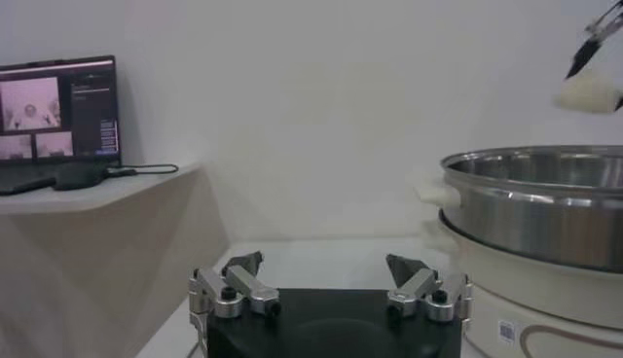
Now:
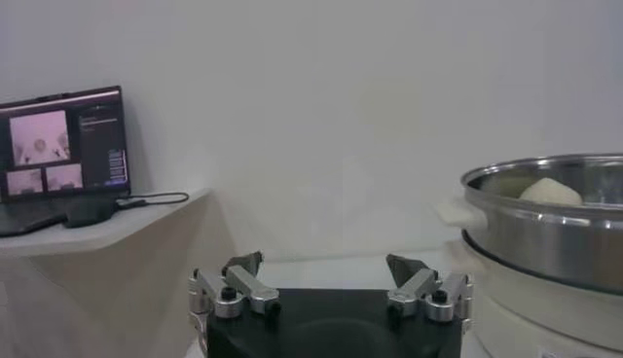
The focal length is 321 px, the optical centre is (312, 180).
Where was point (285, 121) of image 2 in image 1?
[278, 100]
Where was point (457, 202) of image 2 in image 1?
[434, 183]
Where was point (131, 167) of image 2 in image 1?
[123, 137]
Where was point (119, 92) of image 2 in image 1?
[112, 62]
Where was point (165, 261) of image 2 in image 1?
[154, 233]
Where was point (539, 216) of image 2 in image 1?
[510, 194]
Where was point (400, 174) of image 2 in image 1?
[388, 159]
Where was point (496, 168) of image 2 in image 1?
[476, 155]
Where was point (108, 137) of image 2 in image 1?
[100, 106]
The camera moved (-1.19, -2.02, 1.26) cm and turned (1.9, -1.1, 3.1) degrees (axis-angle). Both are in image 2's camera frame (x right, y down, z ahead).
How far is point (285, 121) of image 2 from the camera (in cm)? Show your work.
Match in image 1: (278, 100)
Lens distortion: small
Corrected for the turn = (278, 100) rotated by (-1.9, 1.1, -3.1) degrees = (281, 113)
Shift in y = 113 - 121 = -8 px, too small to triangulate
Depth ≈ 72.6 cm
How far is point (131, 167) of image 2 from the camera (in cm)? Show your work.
Match in image 1: (123, 137)
Lens distortion: small
Corrected for the turn = (123, 137) rotated by (-1.9, 1.1, -3.1) degrees = (130, 158)
Shift in y = 158 - 167 = -9 px, too small to triangulate
Depth ≈ 79.5 cm
